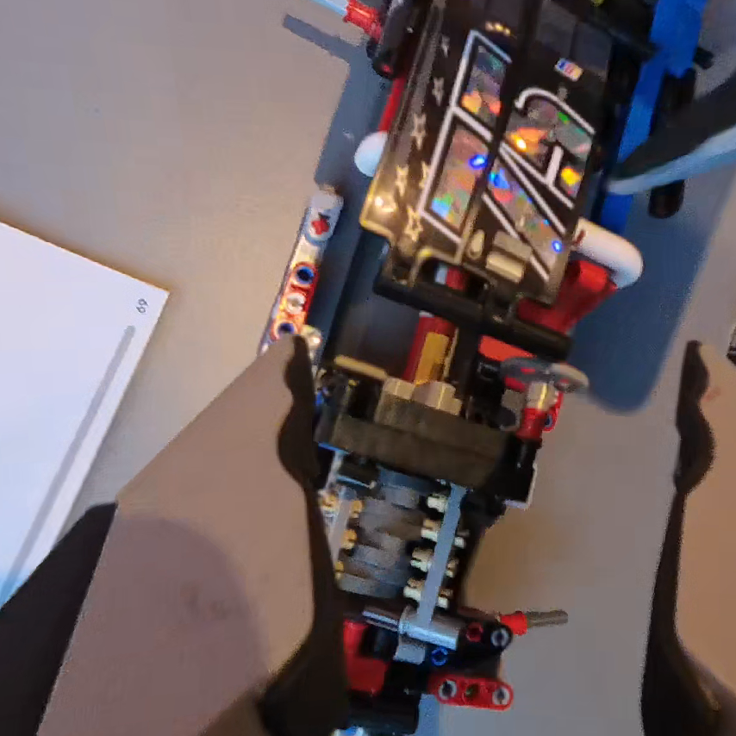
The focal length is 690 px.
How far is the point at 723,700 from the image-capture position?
0.059 meters

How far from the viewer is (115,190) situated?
20.9cm

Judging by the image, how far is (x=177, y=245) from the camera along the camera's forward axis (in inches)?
8.29

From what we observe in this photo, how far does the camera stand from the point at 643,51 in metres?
0.188

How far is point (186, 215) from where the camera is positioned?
21.2 centimetres

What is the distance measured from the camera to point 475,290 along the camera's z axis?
159 mm
